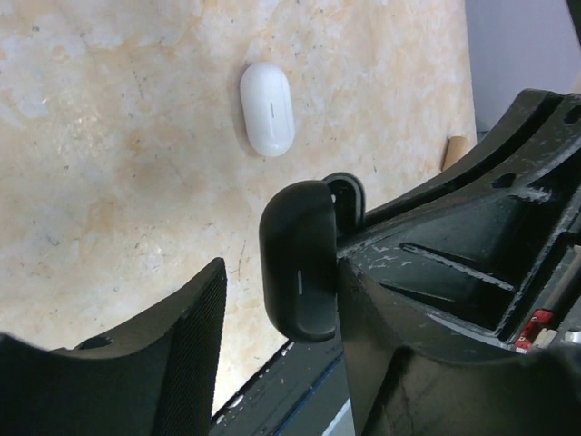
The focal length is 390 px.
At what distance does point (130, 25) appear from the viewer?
0.224 metres

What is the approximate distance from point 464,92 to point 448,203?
0.482m

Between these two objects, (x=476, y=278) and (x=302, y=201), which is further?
(x=476, y=278)

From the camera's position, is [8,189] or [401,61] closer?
[8,189]

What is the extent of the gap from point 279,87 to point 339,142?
112 mm

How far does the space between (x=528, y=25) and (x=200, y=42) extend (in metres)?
0.517

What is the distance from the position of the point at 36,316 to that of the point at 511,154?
24.6cm

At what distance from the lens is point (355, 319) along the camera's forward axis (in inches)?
4.43

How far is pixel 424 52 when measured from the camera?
475mm

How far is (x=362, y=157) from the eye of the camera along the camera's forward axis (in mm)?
404

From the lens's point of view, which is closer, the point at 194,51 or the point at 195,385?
the point at 195,385

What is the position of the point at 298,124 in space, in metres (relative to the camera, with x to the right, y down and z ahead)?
(0.006, -0.079, 0.332)

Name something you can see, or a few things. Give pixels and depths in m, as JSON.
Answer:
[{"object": "white charging case", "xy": [269, 107], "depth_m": 0.275}]

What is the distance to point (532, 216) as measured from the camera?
159 mm

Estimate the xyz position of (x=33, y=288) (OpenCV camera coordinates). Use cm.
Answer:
(-13.6, 3.7, 20.2)

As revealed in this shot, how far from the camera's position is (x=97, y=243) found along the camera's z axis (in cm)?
22.4

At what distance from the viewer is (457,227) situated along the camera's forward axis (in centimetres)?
16.5

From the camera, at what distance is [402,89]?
1.466 feet
